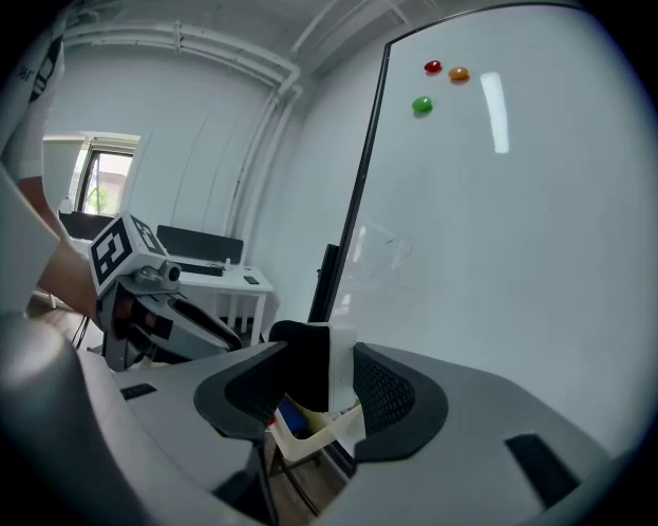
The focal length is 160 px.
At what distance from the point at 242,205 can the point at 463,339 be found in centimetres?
176.1

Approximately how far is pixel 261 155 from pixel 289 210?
761mm

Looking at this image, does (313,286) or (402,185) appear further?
(313,286)

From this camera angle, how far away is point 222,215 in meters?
1.328

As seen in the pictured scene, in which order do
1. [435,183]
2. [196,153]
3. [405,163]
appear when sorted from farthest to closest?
1. [196,153]
2. [405,163]
3. [435,183]

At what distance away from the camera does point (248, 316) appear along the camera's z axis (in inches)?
64.06

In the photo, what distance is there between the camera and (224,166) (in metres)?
1.227

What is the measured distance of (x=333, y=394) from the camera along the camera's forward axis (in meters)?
0.092

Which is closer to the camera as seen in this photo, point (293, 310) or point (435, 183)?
point (435, 183)

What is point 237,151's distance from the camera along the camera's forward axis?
1253 mm

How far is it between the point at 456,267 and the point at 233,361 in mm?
180

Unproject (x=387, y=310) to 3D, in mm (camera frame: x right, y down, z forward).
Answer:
(66, 54, 172)

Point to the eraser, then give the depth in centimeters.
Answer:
[305,362], 9.6 centimeters

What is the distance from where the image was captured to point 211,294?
54.99 inches

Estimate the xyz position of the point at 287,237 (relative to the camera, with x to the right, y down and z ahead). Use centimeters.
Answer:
(-33.8, -21.3, 127.2)

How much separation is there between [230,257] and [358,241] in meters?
1.518

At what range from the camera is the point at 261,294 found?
1.109 metres

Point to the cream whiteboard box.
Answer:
(321,437)

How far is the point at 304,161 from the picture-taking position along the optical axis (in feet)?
4.226
